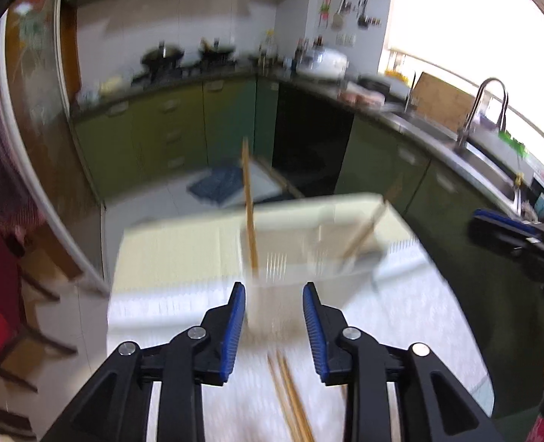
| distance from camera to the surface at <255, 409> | 9 in. |
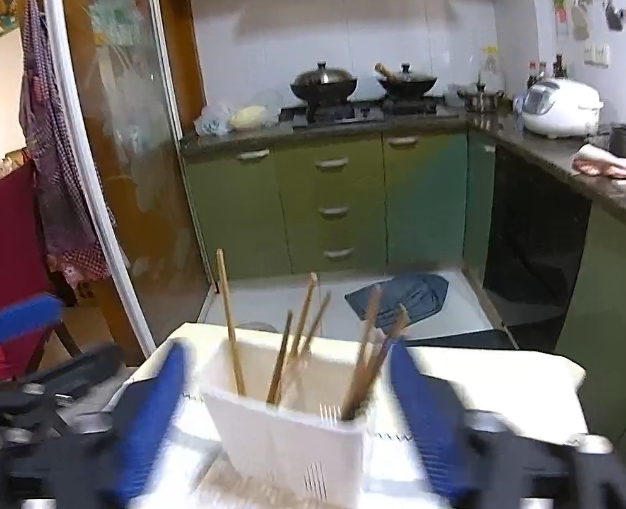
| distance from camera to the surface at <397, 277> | 76 in. |
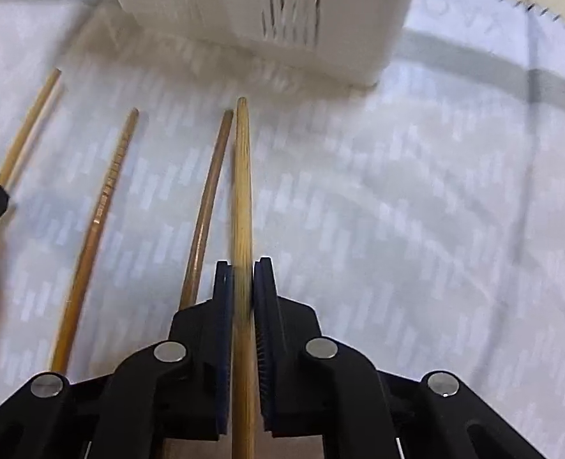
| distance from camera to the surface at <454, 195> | 6 in. |
